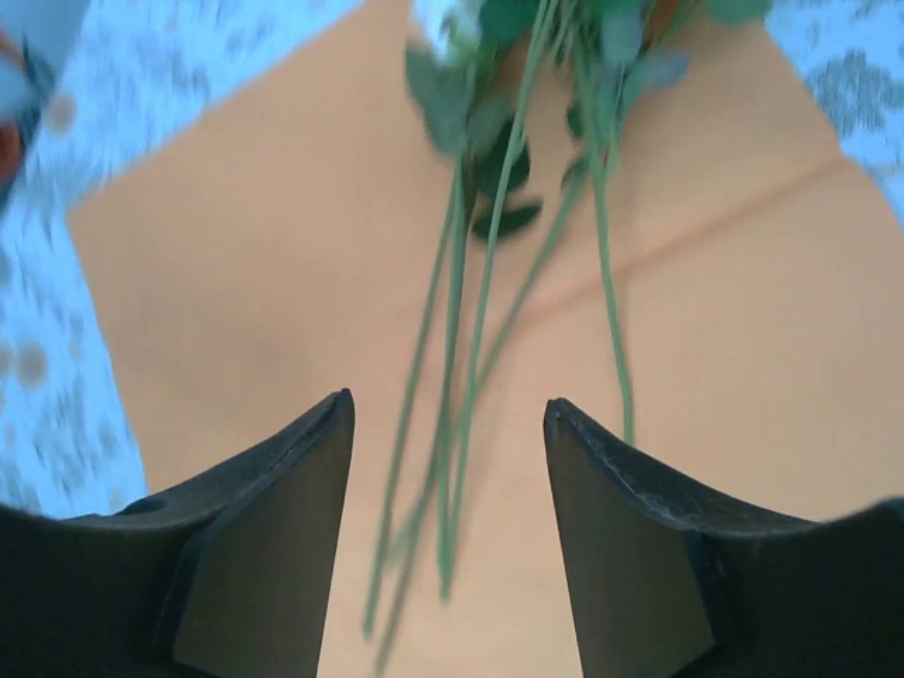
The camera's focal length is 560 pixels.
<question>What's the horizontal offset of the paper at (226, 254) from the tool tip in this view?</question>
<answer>18.8 centimetres to the left</answer>
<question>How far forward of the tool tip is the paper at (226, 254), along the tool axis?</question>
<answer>~26.3 centimetres</answer>
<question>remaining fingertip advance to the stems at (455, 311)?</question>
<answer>~18.6 centimetres</answer>
